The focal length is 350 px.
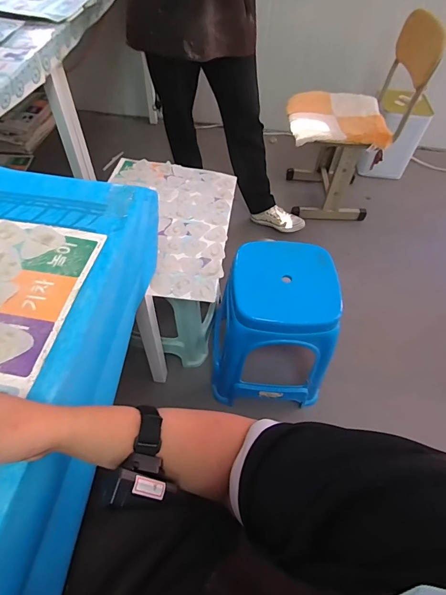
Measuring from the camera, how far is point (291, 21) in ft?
5.322

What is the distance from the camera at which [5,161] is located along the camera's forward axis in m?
1.683

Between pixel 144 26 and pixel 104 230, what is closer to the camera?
pixel 104 230

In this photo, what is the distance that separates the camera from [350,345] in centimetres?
169.6

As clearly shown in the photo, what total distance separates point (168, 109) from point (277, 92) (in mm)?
852

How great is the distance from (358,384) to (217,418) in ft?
4.777

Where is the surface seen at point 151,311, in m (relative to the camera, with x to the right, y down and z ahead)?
(-0.175, 0.033, 0.859)

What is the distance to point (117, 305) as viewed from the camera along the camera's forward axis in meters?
0.508

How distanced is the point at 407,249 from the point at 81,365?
1686mm

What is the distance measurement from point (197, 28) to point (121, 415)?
110.8 centimetres

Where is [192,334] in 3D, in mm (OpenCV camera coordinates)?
(-97, 115, 1104)

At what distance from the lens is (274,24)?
1.657 metres

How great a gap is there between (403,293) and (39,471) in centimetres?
163.8

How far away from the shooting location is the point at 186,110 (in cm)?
134.5

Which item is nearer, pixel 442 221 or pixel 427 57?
pixel 427 57

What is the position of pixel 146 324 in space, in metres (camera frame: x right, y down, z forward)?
(-0.192, 0.069, 0.874)

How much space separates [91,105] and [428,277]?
6.374 ft

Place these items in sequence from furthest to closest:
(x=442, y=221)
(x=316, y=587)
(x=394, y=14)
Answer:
1. (x=442, y=221)
2. (x=394, y=14)
3. (x=316, y=587)

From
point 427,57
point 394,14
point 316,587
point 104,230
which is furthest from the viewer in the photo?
point 394,14

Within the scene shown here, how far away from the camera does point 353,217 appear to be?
1664mm

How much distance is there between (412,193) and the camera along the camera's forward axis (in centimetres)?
176.7

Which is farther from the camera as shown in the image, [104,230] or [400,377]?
[400,377]

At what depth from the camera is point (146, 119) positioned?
2.069 metres
